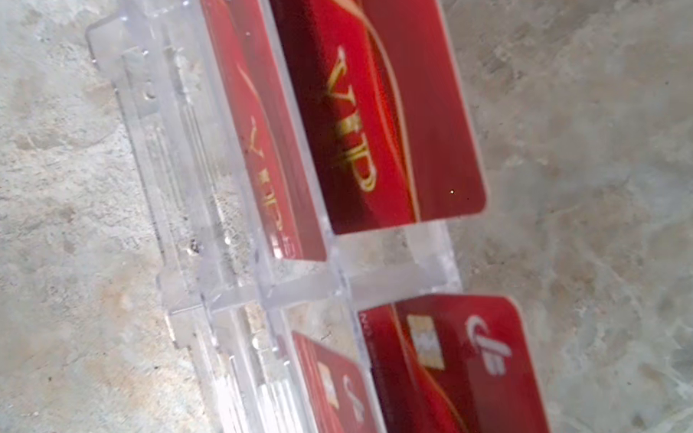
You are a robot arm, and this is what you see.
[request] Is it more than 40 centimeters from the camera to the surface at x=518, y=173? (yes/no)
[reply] no
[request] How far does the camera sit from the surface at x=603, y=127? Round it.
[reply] ~19 centimeters
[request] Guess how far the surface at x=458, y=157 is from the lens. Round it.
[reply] ~9 centimeters
